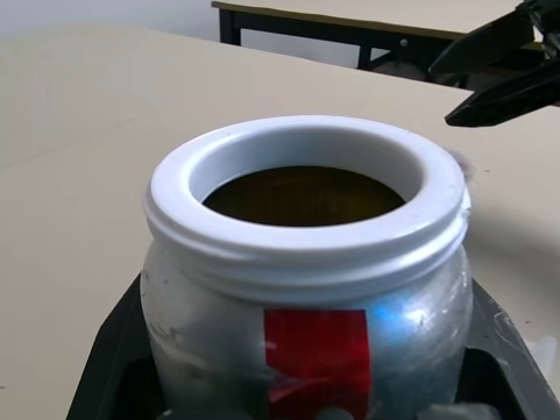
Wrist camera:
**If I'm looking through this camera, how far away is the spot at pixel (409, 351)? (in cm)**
7.1 cm from the camera.

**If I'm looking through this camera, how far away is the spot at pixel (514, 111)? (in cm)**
33.6 cm from the camera.

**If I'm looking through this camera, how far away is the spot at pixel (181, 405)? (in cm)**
7.6 cm from the camera.

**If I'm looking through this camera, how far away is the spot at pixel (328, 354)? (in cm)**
6.6 cm from the camera.

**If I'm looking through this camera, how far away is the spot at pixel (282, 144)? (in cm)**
9.9 cm from the camera.

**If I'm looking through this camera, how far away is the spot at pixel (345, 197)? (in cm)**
10.2 cm from the camera.

